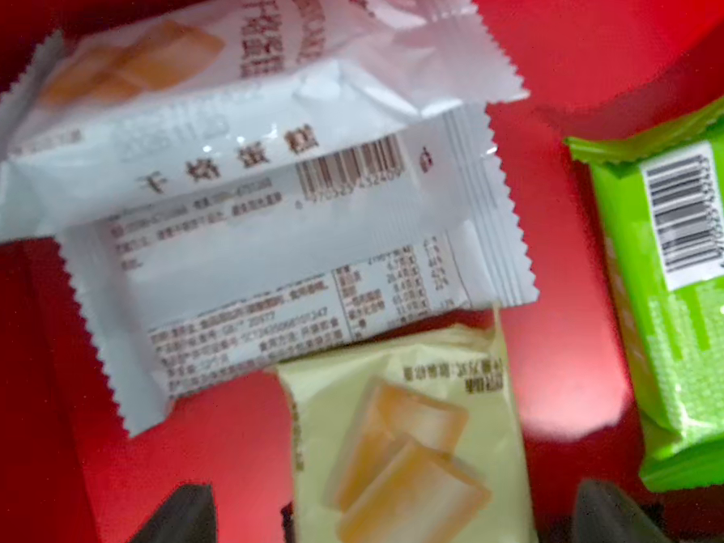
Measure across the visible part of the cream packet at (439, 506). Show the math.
Physical span ≈ 4.5 cm
Edges: (292, 512), (530, 503)
Span in the image = √((530 - 292)² + (512 - 503)²) = 238 px
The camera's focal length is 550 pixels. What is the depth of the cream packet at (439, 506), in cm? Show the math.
Distance = focal length · physical span / span in the image = 550 · 4.5 / 238 = 10.4 cm
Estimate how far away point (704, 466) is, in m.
0.117
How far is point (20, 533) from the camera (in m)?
0.103
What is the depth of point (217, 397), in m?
0.128
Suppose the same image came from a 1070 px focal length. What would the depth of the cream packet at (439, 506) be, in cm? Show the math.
Distance = focal length · physical span / span in the image = 1070 · 4.5 / 238 = 20.2 cm
